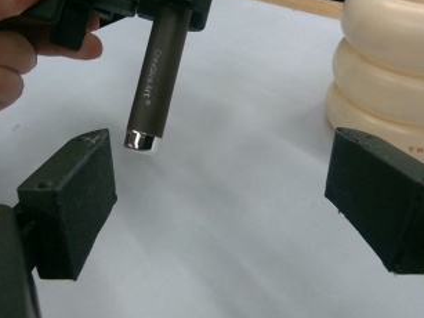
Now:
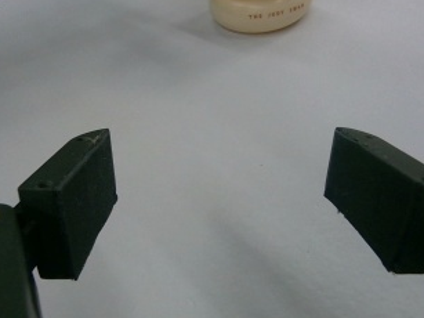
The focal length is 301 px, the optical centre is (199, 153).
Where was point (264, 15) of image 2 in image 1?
out of view
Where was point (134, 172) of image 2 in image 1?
out of view
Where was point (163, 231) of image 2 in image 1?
out of view
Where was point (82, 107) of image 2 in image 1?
[158, 285]
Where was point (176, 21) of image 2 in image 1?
[271, 122]
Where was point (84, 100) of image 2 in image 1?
[160, 269]
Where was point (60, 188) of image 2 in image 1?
on the gripper
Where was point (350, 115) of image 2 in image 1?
out of view
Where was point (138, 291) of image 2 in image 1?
out of view
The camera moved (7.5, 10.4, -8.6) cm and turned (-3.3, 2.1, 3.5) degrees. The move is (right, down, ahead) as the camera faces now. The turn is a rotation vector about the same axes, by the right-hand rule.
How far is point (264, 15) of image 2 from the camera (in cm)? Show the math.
In image 1: out of view, so can't triangulate
Estimated depth ≈ 27.1 cm
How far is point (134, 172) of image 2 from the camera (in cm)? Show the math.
In image 1: out of view, so can't triangulate
Estimated depth ≈ 19.8 cm
